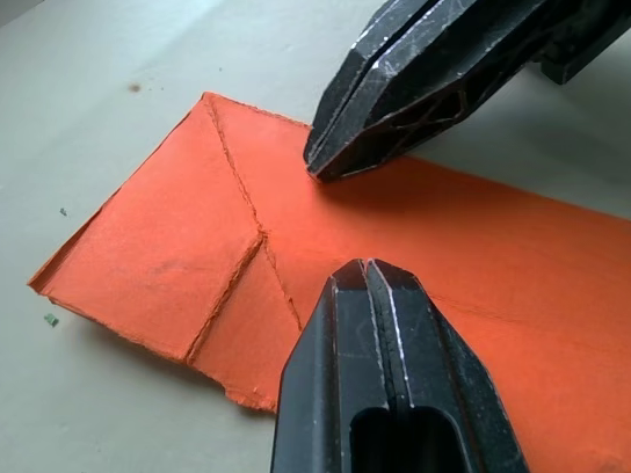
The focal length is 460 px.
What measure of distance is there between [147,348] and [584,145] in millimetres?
120

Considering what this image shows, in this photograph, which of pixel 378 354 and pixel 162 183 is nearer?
pixel 378 354

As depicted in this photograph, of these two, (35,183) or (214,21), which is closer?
(35,183)

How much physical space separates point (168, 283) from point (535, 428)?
0.08 m

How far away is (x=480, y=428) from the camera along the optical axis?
0.193 feet

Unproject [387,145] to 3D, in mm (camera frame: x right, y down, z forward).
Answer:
(18, -22, 112)

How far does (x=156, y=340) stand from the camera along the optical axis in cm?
9.5

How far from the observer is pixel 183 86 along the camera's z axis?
5.47 inches

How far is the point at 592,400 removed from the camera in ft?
0.28

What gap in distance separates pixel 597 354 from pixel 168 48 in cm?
14.8

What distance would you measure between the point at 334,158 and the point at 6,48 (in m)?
0.13

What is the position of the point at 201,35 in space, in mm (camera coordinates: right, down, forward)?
(-38, -66, 153)

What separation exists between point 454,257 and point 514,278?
0.01 meters

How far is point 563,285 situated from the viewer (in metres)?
0.10

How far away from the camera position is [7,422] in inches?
3.56

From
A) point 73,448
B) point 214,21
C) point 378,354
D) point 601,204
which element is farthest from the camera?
point 214,21

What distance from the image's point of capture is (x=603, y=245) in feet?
0.34

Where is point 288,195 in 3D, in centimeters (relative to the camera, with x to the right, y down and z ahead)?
(-0.7, -1.0, 11.6)

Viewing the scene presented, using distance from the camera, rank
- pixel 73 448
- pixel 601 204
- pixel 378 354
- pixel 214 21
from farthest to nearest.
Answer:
pixel 214 21, pixel 601 204, pixel 73 448, pixel 378 354

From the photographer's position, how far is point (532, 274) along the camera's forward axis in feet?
0.33

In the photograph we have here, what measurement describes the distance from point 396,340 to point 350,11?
0.13m

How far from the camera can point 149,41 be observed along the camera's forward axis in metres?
0.15

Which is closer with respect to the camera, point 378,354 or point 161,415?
point 378,354
